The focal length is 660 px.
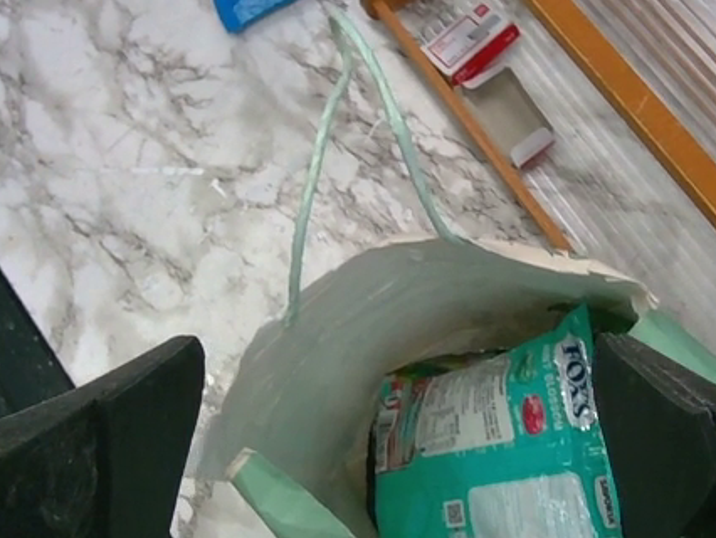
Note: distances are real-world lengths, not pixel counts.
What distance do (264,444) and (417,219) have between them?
0.898ft

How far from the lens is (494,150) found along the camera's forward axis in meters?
0.477

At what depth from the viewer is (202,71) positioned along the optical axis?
1.895 ft

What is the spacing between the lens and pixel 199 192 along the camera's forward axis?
0.546 metres

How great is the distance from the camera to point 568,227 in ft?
1.568

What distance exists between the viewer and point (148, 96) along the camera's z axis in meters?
0.580

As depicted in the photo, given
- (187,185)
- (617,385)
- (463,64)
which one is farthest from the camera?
(187,185)

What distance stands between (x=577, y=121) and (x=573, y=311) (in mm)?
249

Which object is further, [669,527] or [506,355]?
[506,355]

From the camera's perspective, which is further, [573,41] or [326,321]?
[573,41]

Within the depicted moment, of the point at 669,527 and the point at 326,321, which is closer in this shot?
the point at 669,527

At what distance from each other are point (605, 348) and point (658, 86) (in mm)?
431

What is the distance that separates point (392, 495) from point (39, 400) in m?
0.311

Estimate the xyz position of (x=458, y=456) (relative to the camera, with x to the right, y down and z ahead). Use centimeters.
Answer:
(4.9, 9.1, 32.0)

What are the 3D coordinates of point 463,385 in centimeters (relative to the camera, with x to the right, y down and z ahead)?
(5.4, 6.0, 33.6)

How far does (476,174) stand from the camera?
503 mm

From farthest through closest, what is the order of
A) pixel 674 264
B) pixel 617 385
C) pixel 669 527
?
1. pixel 674 264
2. pixel 617 385
3. pixel 669 527

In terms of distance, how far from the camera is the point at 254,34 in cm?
57.8

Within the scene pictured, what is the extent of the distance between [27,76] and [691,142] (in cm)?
55.4

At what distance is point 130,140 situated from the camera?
572 mm

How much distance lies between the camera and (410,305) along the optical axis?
313 millimetres

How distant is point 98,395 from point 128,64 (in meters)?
0.547

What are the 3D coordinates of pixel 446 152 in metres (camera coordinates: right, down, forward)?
(0.070, -0.091, 0.513)
